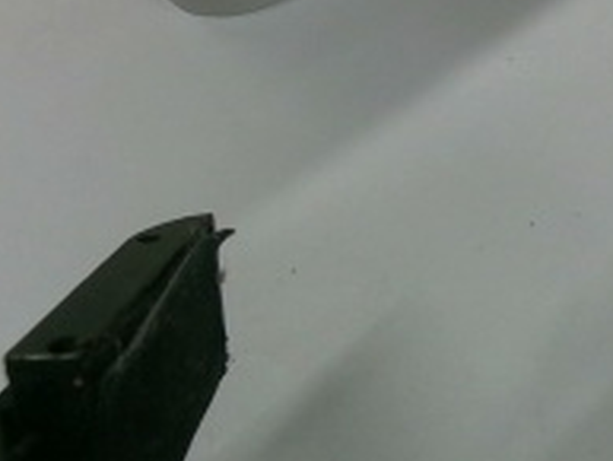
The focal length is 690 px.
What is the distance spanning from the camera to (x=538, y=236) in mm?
130

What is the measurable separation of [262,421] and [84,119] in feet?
0.300

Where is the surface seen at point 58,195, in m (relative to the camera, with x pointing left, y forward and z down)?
(0.054, 0.163, -0.008)

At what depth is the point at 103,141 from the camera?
170 millimetres

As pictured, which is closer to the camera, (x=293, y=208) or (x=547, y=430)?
(x=547, y=430)

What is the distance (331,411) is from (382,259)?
0.102 feet

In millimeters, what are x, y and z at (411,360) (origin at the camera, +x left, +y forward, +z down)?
(-19, 123, 23)

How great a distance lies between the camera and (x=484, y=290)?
0.415 feet

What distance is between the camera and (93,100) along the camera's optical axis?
0.179 metres

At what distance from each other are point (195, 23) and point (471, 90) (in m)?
0.077

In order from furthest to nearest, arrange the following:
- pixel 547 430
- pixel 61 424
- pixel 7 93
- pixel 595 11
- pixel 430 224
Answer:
pixel 7 93 > pixel 595 11 > pixel 430 224 > pixel 547 430 > pixel 61 424

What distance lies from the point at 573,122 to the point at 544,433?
68 mm

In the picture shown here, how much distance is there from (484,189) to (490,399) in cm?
4.4

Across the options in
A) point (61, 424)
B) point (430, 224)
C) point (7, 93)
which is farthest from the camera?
point (7, 93)

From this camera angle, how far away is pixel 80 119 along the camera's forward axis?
176 millimetres

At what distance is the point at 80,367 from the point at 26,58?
14.8 centimetres

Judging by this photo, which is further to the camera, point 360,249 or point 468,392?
point 360,249

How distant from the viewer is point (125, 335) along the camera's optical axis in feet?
0.240

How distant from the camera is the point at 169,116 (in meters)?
0.170

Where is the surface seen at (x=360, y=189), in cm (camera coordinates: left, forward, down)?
(-1.2, 14.6, -0.9)

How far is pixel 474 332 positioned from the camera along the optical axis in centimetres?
12.3

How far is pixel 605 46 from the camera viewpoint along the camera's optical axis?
0.152 m

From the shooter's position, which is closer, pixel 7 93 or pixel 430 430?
pixel 430 430
